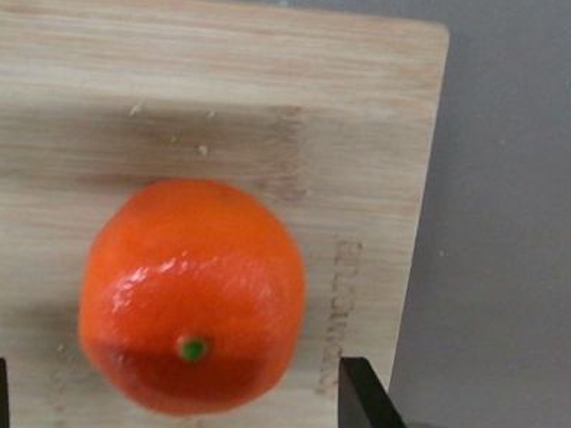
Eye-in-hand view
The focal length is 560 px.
What's the grasp width for the orange? Reply in plain English. -> The width of the orange is 6.9 cm.
